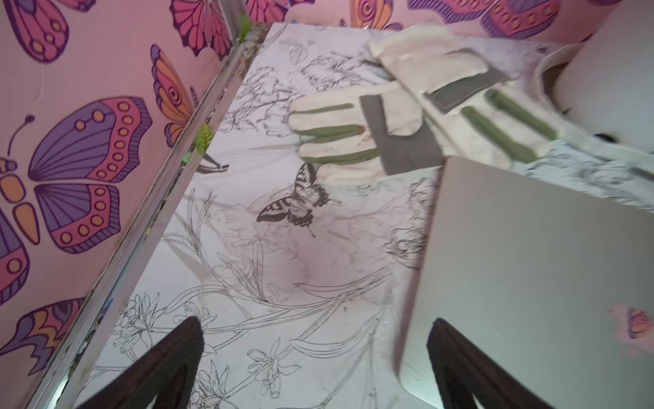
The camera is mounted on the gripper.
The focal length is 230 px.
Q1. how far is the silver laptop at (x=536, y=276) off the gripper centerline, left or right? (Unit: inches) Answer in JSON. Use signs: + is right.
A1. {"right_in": 8}

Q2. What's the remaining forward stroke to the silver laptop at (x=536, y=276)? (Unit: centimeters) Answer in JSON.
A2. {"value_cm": 9}

